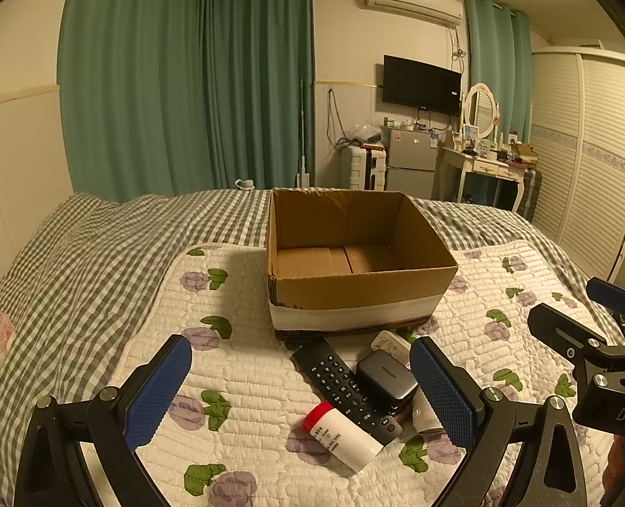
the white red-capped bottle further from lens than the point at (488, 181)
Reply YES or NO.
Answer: NO.
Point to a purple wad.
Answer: Not found.
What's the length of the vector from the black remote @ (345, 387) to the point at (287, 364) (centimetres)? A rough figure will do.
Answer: 7 centimetres.
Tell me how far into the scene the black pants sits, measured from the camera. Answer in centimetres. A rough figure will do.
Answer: Not found.
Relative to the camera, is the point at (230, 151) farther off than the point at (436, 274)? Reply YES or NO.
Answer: YES.
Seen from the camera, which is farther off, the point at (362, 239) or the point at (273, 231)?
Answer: The point at (362, 239).
